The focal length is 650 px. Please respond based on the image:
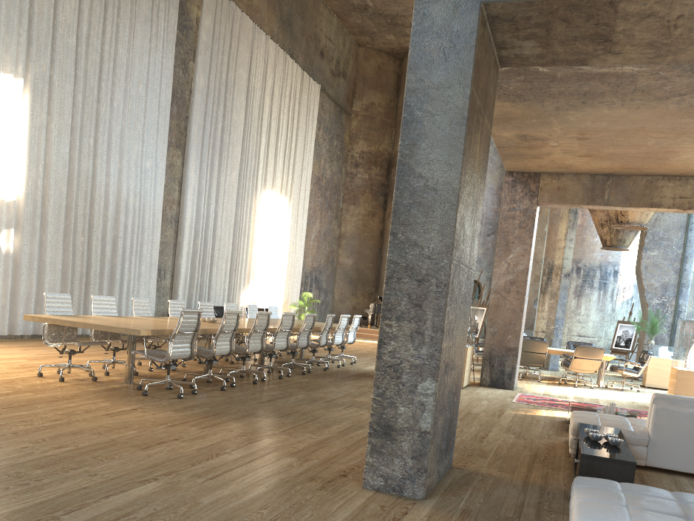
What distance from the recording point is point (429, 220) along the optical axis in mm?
4408

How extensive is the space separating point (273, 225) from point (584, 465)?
675 inches

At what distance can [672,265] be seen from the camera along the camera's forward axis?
1675cm

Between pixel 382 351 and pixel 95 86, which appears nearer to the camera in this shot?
pixel 382 351

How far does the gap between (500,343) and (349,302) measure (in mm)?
16005

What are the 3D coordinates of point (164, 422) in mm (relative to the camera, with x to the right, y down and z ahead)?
(-1698, 1491, 5865)

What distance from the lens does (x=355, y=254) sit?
90.4 feet

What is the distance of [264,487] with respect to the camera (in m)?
4.16

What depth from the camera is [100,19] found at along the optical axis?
13.2m

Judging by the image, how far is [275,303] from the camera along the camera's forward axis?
21.6m

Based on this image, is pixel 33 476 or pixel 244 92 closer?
pixel 33 476

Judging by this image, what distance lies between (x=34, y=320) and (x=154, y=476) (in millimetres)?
3980

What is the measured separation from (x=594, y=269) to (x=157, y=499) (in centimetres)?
2263

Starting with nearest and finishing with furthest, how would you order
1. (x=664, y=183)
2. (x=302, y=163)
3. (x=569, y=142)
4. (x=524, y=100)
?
(x=524, y=100) → (x=569, y=142) → (x=664, y=183) → (x=302, y=163)

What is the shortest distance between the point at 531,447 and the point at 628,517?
11.3 ft

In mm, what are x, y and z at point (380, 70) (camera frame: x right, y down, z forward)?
(1356, -7690, 28140)

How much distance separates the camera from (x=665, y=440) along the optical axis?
5.87 meters

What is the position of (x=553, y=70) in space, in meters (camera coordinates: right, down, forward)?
(2.12, -1.92, 7.06)

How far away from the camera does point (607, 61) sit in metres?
5.14

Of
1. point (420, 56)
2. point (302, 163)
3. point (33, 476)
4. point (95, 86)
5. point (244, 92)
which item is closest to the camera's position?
point (33, 476)

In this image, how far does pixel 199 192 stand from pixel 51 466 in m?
13.2

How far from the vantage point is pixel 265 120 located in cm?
2014
